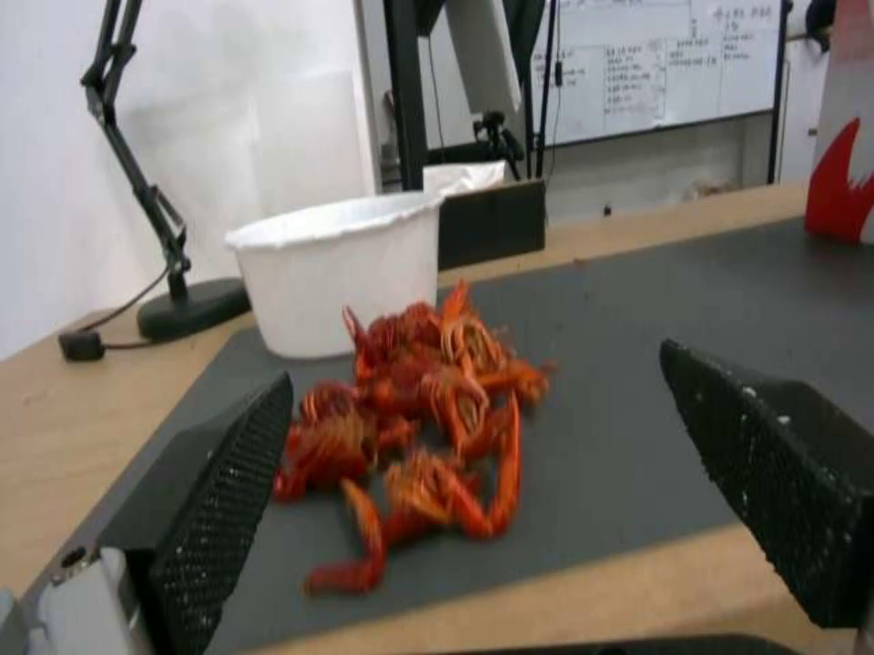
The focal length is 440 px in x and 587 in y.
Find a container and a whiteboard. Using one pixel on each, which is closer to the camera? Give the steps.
Container: at (362, 253), depth: about 38.0 cm
Whiteboard: at (651, 65), depth: about 240.5 cm
Comparison: 38.0 < 240.5
Answer: container
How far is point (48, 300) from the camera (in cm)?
74.3
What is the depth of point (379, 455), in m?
0.26
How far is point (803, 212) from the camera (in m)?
0.61
